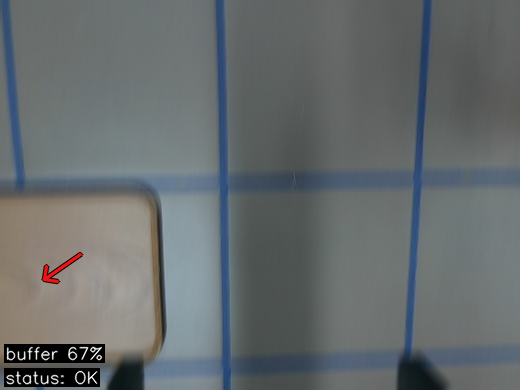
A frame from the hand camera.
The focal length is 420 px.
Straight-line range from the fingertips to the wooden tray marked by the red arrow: 0.436 m.
